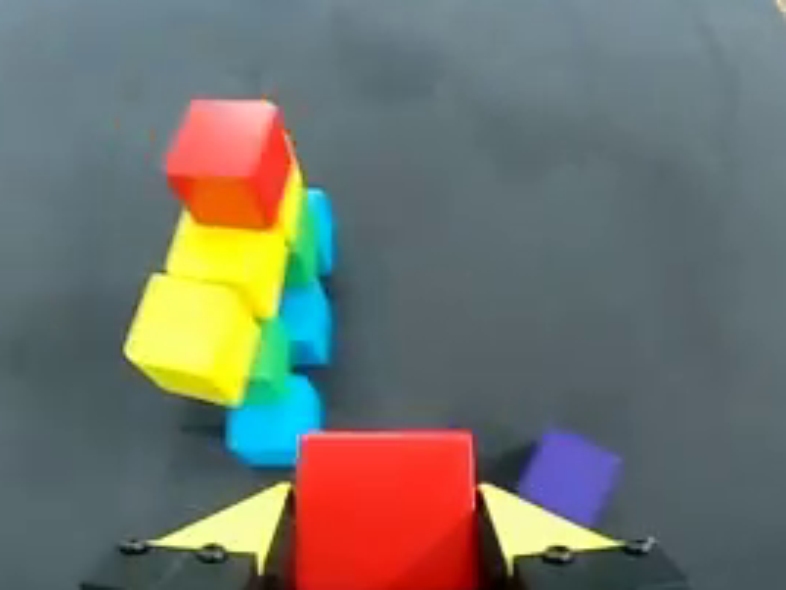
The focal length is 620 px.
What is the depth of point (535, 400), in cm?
25.6
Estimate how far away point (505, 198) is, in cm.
30.9
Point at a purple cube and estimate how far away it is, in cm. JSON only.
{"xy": [573, 474], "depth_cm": 21.1}
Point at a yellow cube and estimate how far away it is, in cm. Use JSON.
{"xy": [195, 333], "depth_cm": 18.4}
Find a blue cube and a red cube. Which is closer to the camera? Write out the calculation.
Blue cube: at (259, 430), depth ≈ 22.7 cm
Red cube: at (385, 497), depth ≈ 9.8 cm
Depths: 9.8 < 22.7
Closer to the camera: red cube
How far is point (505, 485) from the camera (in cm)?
23.8
